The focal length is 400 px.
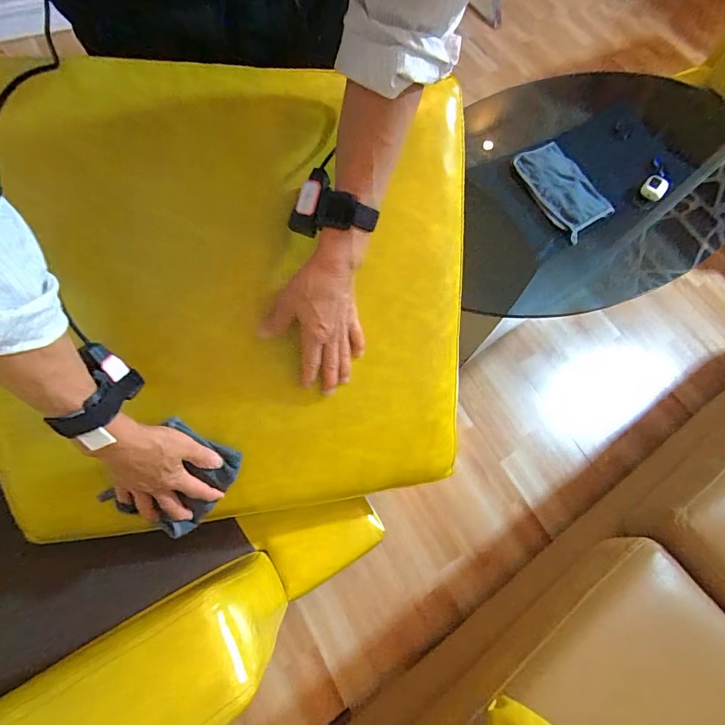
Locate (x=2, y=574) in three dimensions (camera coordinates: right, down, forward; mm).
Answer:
(-541, 318, 605)

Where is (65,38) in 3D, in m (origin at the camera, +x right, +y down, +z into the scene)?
(-0.359, -0.391, 0.486)

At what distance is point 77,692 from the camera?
30.4cm

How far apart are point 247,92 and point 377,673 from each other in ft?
3.41

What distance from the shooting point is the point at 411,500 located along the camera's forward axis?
40.22 inches

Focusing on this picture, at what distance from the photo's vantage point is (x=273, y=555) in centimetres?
67.2

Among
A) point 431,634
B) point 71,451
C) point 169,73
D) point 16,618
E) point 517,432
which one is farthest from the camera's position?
point 517,432

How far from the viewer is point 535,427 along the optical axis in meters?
1.13

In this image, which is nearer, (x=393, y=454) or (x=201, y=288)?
(x=201, y=288)

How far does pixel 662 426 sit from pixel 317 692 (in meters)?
1.11

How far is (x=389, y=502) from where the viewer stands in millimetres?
1006

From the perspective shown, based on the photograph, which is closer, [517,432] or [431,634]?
[431,634]

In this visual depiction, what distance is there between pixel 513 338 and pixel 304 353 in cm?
86.7

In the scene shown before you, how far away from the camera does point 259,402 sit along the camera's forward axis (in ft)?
1.75

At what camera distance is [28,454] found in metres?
0.50

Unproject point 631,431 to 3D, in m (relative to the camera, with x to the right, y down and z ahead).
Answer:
(0.767, 0.197, 1.150)

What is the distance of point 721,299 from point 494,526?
3.894 feet

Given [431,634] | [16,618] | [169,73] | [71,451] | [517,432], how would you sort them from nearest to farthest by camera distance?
1. [169,73]
2. [71,451]
3. [16,618]
4. [431,634]
5. [517,432]

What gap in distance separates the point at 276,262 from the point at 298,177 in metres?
0.10

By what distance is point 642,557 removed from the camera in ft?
2.08

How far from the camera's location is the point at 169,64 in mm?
428

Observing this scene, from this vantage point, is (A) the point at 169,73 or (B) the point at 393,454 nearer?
(A) the point at 169,73

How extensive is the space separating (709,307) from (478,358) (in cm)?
91.1
